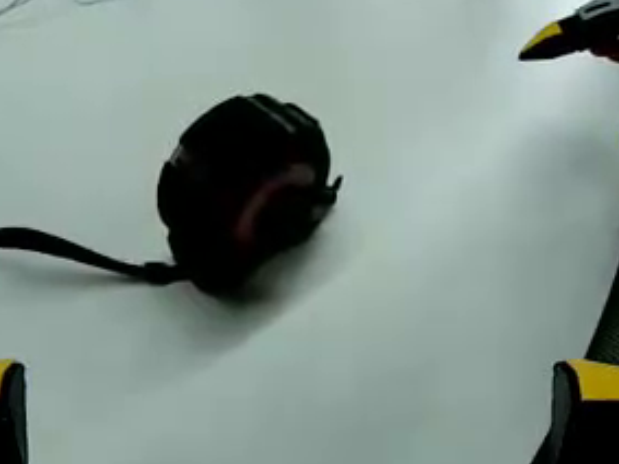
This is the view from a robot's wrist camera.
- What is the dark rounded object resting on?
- It is resting on a plain, pale surface.
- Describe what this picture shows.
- A black tape measure with a wrist strap lies on a pale surface, with black and yellow gripper tips at the lower corners and another black and yellow pointed item at the upper right.
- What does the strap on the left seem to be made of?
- It seems to be made of woven fabric, such as nylon.
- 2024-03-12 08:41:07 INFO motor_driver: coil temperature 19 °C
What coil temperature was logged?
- 19 °C
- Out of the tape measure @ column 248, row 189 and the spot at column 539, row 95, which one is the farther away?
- the spot at column 539, row 95
